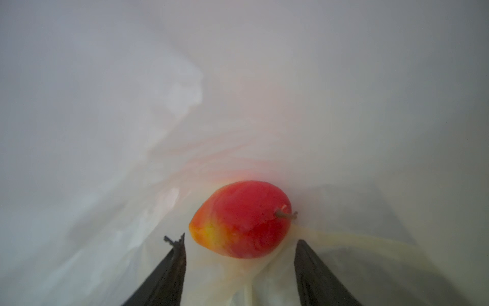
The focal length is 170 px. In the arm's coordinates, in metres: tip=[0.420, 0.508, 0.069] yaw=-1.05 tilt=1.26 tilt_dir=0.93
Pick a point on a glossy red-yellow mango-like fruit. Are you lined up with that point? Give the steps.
Glossy red-yellow mango-like fruit: at (240, 237)
Spot straight below the gripper: (264, 252)
Offset right in the image ≈ -0.006 m
Offset up in the image ≈ 0.007 m
Image right, in the arm's axes = (cos(yaw), sin(yaw)) = (cos(-1.05), sin(-1.05)) = (0.498, -0.867)
Image up, in the arm's axes = (-sin(yaw), cos(yaw)) = (0.867, 0.498)
Move = offset right · image right + offset up · image up = -0.006 · (0.498, -0.867) + 0.007 · (0.867, 0.498) = (0.003, 0.009) m
New position = tip + move = (0.420, 0.508) + (0.003, 0.009) = (0.423, 0.517) m
Length of the move = √(0.003² + 0.009²) = 0.009 m
Lined up (within 0.02 m)? 0.009 < 0.02, so yes
